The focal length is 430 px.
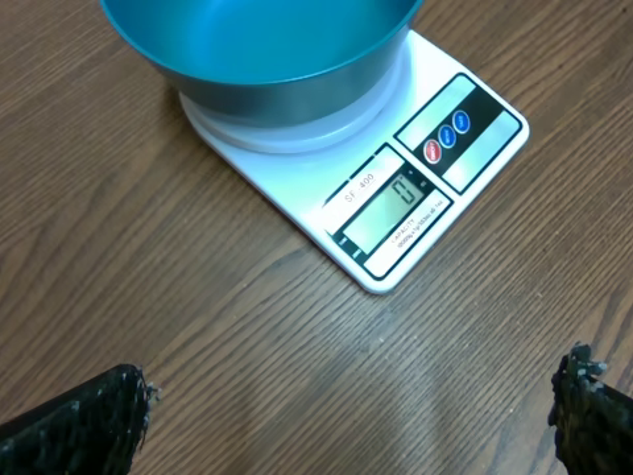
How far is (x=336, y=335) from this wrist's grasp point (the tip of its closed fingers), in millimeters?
155

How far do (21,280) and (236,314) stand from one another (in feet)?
0.45

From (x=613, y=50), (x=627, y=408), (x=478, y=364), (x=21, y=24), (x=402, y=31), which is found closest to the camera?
(x=627, y=408)

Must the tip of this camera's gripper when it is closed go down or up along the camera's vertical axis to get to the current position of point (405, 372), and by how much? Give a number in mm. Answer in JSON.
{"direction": "down", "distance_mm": 42}

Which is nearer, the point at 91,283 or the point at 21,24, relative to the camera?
the point at 91,283

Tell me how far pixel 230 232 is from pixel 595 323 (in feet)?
0.74

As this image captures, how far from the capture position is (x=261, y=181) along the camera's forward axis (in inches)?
10.23

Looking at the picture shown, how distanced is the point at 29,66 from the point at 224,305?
9.44 inches

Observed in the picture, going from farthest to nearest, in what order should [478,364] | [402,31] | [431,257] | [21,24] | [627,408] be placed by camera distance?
[21,24], [431,257], [478,364], [402,31], [627,408]

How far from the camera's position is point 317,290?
0.847 ft

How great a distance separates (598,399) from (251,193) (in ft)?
0.77

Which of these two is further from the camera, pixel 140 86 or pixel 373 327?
pixel 140 86

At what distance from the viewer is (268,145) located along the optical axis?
25.3 cm

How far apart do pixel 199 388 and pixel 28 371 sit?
0.331ft

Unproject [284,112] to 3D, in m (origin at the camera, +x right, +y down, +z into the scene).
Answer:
(-0.016, -0.063, 0.218)

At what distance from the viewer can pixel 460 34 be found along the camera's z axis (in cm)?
30.9

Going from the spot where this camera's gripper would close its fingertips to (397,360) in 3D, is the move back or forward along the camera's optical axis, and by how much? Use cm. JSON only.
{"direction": "forward", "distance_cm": 14.5}

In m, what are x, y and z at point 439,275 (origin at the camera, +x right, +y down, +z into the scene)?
(0.075, 0.023, 0.254)

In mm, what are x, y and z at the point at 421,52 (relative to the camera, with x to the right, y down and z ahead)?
(70, -123, 280)

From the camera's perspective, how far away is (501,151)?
0.26 meters

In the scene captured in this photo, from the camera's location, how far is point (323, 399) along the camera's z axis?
0.24m

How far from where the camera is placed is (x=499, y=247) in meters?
0.26

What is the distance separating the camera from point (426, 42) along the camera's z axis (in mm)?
282

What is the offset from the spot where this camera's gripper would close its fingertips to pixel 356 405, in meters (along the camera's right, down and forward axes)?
(0.015, 0.059, 0.140)

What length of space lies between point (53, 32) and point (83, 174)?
130mm

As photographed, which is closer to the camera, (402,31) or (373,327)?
(402,31)

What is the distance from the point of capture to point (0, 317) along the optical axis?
0.27 metres
